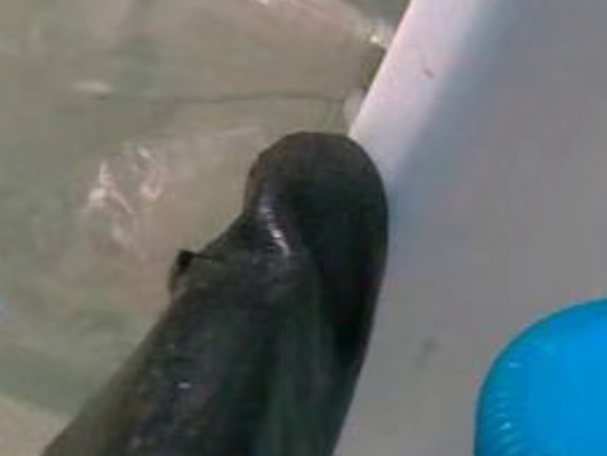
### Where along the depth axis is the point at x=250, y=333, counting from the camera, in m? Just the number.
0.068

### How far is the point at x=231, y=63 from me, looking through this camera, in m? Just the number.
0.328

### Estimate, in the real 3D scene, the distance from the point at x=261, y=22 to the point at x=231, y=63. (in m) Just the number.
0.020

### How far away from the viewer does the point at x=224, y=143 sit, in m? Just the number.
0.345

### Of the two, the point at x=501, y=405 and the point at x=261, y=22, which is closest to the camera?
point at x=501, y=405

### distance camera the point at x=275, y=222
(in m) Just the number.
0.081

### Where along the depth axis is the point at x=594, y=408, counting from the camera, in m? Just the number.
0.064

